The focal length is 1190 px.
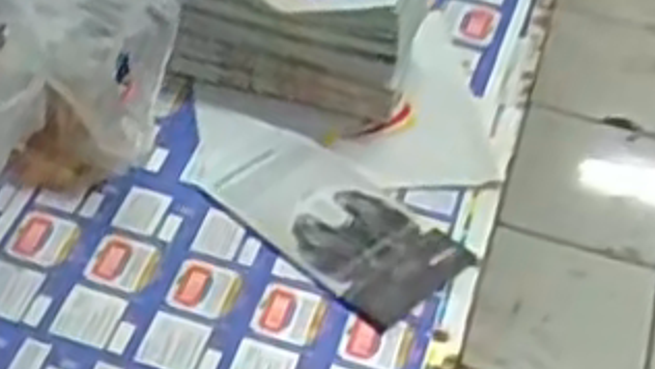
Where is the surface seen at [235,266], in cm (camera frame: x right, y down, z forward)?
(-6.4, 5.6, 82.0)

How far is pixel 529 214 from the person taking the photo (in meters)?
1.942

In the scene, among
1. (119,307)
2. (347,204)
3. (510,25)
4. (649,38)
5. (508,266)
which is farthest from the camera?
(649,38)

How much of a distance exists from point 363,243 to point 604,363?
0.936 meters

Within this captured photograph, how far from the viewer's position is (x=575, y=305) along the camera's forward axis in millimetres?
1767

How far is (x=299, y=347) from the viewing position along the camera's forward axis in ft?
2.554

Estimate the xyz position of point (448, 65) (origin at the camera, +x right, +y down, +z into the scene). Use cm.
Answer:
(10.3, -10.2, 103.5)

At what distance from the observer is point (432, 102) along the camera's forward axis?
996 mm

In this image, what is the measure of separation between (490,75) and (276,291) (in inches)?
12.75

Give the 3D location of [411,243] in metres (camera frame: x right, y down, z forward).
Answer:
(0.059, 0.042, 0.854)

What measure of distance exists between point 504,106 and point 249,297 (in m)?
0.316

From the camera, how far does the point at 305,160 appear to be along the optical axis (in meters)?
0.888

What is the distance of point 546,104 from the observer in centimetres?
201.9

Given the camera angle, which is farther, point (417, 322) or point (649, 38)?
point (649, 38)

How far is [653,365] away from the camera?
1.688 m

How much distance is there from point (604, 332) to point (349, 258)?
3.225 ft

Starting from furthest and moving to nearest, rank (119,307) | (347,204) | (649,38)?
(649,38)
(347,204)
(119,307)

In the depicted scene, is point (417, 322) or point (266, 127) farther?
point (266, 127)

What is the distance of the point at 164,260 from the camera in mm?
818

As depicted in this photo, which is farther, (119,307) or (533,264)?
(533,264)

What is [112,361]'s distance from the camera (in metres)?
0.747

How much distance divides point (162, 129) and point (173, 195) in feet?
0.237

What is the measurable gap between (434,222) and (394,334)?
12.7 centimetres
